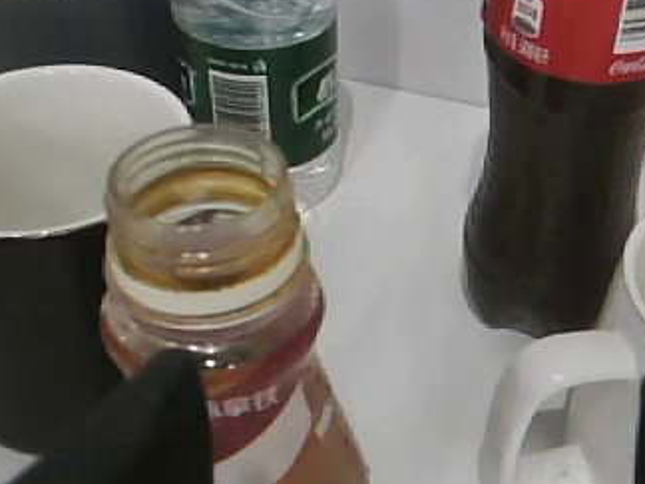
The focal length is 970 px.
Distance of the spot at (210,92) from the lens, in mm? Approximately 339 mm.
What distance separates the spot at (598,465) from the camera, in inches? Approximately 9.4 in.
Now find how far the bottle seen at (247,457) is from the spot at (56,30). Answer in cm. Approximately 21.6 cm.
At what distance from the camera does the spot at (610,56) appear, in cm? Approximately 24.2 cm.
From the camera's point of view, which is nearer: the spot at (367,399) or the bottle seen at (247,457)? The bottle seen at (247,457).
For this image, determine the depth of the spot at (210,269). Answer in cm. Approximately 13.8 cm.
